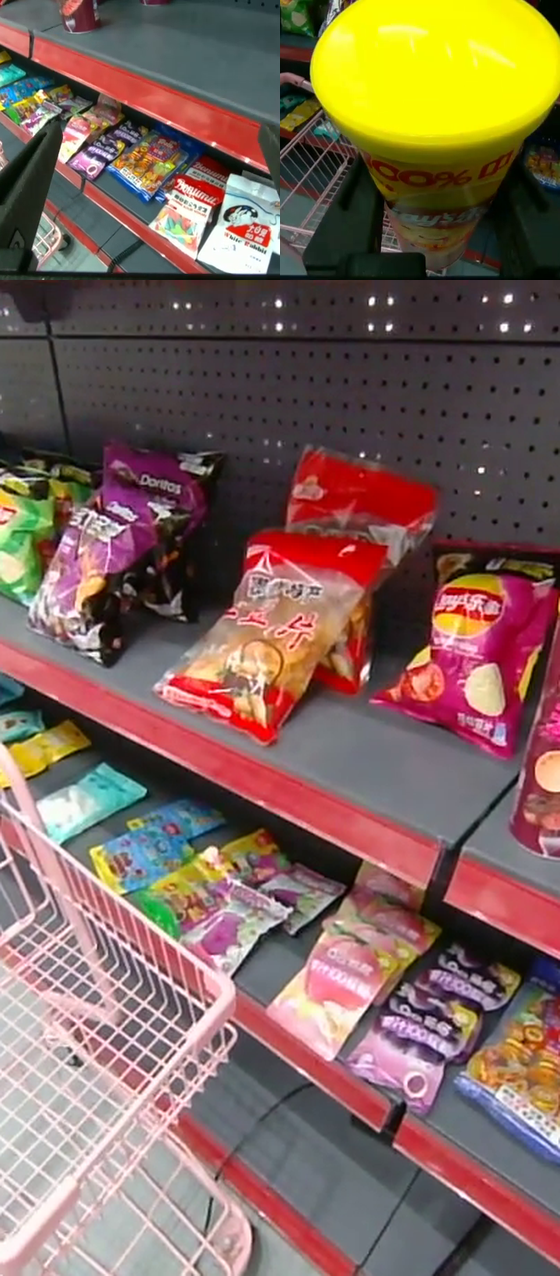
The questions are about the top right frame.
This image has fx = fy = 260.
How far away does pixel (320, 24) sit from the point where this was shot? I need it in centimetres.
90.6cm.
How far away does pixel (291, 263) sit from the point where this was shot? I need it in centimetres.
118.8cm.
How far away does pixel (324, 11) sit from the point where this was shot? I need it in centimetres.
88.1cm.
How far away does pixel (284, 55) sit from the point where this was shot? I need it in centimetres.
85.3cm.
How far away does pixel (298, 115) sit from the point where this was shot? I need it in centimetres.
118.5cm.
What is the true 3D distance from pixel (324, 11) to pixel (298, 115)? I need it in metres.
0.512m.
